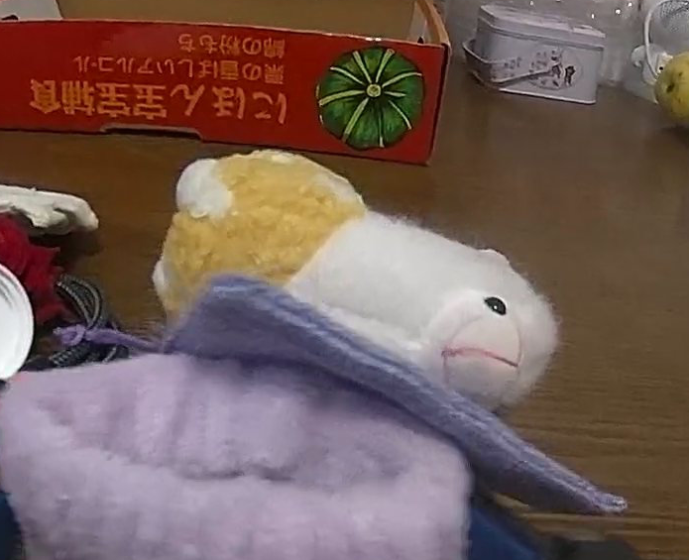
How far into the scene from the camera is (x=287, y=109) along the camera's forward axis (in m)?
0.404

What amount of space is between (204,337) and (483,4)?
1.965 ft

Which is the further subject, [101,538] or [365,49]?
[365,49]

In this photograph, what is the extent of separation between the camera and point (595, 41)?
1.910 feet

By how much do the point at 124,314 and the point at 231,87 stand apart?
185mm

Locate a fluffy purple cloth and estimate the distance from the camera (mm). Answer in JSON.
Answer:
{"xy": [238, 517], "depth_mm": 110}

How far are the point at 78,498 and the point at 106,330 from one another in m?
0.117

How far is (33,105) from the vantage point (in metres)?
0.405

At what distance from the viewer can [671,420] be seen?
0.241 m

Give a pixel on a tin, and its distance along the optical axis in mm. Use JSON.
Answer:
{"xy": [535, 66], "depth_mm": 589}

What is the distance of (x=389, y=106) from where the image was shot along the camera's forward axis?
0.400m

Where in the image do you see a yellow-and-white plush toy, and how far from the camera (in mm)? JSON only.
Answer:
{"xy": [327, 260], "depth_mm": 201}

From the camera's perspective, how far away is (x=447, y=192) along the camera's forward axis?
1.277 ft

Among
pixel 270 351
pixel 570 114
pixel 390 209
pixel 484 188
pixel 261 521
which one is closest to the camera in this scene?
pixel 261 521

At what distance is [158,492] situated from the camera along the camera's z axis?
0.112m

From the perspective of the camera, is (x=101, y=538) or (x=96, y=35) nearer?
(x=101, y=538)

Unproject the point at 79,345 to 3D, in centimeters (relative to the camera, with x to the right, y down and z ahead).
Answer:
(-8.0, 2.0, 21.2)

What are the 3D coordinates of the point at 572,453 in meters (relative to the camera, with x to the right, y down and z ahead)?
(0.074, 0.054, 0.222)

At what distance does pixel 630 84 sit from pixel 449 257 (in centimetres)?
58.1

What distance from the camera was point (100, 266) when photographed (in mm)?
287
